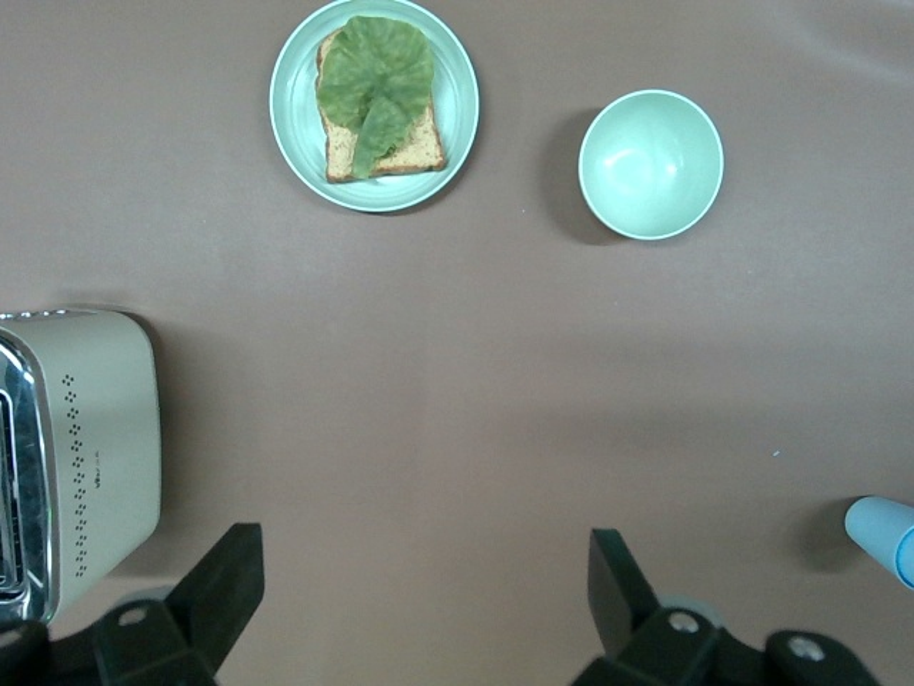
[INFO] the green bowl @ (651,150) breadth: 13.2 cm
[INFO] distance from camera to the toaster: 44.2 cm
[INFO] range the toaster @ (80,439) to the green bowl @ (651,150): 57.5 cm
